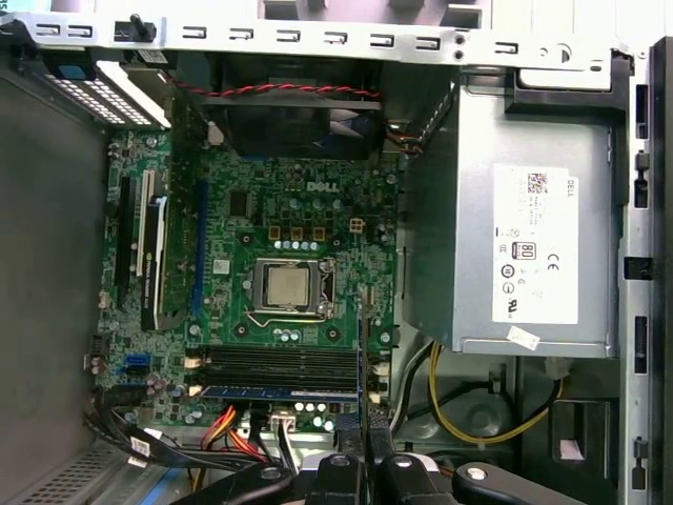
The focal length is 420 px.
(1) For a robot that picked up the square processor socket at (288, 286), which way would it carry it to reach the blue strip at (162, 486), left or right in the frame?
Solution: left
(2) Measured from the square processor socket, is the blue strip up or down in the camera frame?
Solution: down
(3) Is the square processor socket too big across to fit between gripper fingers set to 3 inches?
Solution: No.
